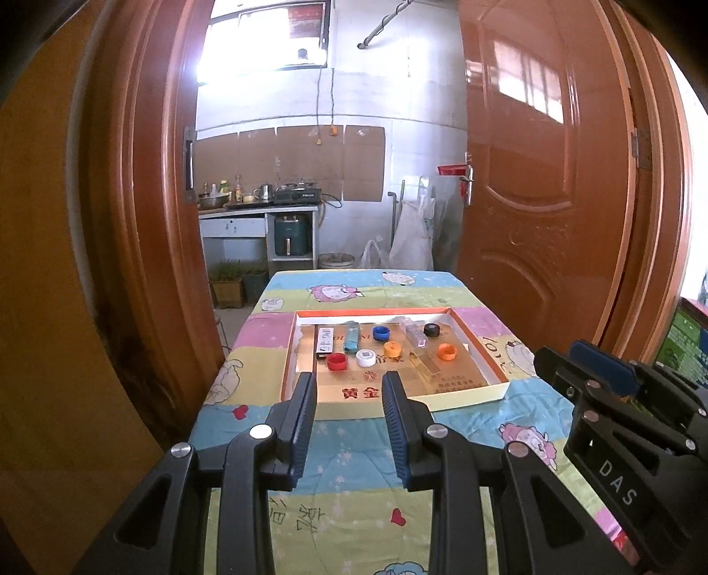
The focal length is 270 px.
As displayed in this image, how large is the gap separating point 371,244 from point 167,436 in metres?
1.404

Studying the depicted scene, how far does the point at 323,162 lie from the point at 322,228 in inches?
22.09

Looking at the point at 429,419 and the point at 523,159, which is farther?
the point at 523,159

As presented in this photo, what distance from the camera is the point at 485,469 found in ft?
0.206

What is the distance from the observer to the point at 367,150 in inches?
76.76

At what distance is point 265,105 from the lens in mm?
1705

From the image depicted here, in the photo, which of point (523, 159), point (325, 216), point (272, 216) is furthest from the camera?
point (325, 216)

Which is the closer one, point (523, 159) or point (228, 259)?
point (523, 159)

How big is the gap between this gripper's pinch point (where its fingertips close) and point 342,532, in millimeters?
170

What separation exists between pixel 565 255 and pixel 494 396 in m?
0.526

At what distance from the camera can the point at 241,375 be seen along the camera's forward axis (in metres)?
0.365

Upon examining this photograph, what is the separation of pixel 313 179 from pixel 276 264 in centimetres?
78.6

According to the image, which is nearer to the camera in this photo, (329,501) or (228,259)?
(329,501)

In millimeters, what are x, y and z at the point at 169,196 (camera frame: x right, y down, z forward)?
(-202, -126, 232)

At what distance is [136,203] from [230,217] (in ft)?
5.433

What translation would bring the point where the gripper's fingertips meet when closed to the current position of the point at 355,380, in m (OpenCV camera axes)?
(0.005, 0.063, 0.238)

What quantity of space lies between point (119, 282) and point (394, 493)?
0.347 metres

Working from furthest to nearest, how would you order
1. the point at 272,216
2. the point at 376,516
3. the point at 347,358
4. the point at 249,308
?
the point at 249,308
the point at 272,216
the point at 347,358
the point at 376,516

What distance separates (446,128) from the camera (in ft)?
6.121

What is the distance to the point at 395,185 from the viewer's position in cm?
209.1

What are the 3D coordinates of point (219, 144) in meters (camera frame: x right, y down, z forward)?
(-1.136, -1.413, 1.816)

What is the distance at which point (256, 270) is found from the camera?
2.004 m

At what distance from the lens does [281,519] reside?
0.612 feet

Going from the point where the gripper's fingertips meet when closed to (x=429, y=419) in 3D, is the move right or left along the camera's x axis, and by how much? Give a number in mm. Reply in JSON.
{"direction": "right", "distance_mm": 28}

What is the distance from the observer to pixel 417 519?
0.624 ft

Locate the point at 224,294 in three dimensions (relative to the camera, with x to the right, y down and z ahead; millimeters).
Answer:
(-967, -111, 1910)

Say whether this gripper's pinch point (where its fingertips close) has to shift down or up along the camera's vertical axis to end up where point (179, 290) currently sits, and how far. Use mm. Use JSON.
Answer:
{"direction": "up", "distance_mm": 57}
